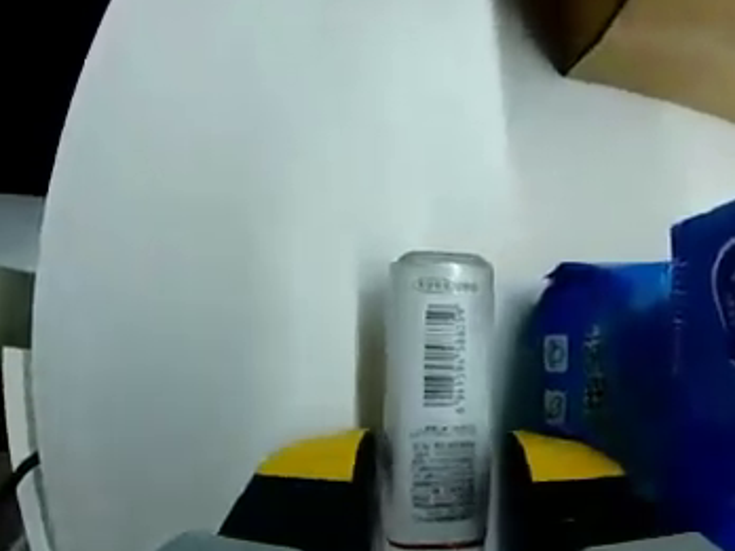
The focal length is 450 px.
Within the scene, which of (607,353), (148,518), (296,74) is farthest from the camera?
(296,74)

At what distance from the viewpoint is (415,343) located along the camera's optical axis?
10.1 cm

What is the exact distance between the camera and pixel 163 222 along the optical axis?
147mm

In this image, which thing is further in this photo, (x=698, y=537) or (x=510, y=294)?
(x=510, y=294)

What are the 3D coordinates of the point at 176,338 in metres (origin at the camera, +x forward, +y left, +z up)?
(0.141, 0.065, -0.022)

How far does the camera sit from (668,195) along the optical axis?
15.9 cm

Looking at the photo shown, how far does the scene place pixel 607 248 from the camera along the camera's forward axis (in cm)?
15.4

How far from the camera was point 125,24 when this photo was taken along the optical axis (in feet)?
0.524

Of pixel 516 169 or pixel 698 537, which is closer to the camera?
pixel 698 537

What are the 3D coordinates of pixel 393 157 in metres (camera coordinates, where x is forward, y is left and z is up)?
(0.155, -0.009, 0.042)

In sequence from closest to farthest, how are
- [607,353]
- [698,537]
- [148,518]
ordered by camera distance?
[698,537] → [607,353] → [148,518]

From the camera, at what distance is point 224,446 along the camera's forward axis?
0.136 meters

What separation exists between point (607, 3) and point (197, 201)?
16.8 centimetres

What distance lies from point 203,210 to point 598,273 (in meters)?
0.129

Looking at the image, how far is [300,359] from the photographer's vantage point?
142 mm

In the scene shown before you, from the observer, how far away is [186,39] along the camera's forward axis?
159mm

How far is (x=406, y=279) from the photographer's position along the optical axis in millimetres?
105

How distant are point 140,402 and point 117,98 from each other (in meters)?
0.119

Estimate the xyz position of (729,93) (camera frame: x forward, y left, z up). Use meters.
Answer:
(0.149, -0.174, 0.086)

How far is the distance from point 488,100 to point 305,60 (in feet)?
0.246

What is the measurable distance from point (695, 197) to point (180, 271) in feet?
0.707

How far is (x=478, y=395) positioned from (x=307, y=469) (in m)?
0.043

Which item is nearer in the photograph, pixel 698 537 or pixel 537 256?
pixel 698 537
